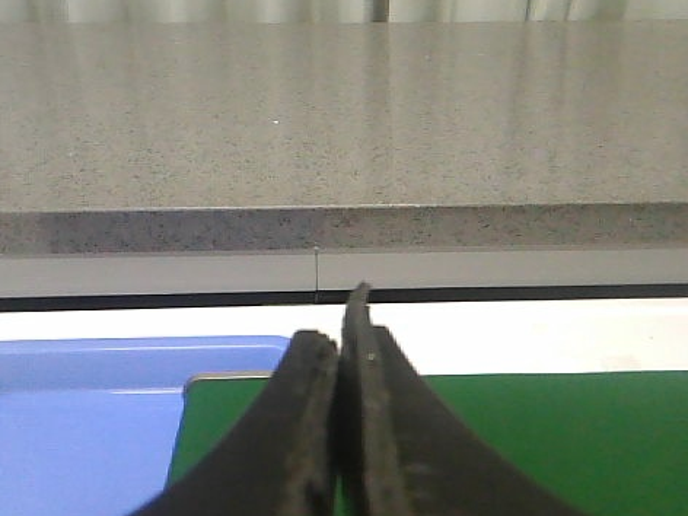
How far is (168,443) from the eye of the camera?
478 millimetres

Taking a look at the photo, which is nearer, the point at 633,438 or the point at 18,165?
the point at 633,438

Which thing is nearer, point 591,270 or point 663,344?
point 663,344

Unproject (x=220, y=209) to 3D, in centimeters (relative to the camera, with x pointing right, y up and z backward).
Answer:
(-9.7, 3.9, -56.1)

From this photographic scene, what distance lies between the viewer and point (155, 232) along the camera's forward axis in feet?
1.873

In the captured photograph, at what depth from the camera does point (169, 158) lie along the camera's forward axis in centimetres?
64.9

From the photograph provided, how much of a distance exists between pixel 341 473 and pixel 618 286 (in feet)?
1.852

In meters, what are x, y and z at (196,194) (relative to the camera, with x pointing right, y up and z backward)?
(-0.121, 0.052, -0.584)

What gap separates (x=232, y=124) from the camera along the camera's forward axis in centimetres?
72.2

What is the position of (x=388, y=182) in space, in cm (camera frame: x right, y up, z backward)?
(3.8, 6.3, -60.0)

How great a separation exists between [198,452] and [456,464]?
32.7 centimetres

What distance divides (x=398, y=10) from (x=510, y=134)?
48.1 cm

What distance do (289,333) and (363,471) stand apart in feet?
1.655

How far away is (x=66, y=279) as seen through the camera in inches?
23.53

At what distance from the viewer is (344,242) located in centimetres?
58.5

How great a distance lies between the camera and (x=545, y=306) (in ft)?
2.003

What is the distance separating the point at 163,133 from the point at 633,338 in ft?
1.526

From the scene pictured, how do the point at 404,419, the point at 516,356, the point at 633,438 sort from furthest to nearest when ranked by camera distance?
the point at 516,356
the point at 633,438
the point at 404,419

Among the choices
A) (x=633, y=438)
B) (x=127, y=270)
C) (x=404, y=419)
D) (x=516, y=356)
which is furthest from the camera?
(x=127, y=270)

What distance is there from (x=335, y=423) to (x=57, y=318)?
1.808 feet

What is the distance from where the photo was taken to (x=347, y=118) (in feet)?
2.401

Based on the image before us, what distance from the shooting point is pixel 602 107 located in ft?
2.459

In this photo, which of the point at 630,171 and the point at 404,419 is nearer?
the point at 404,419
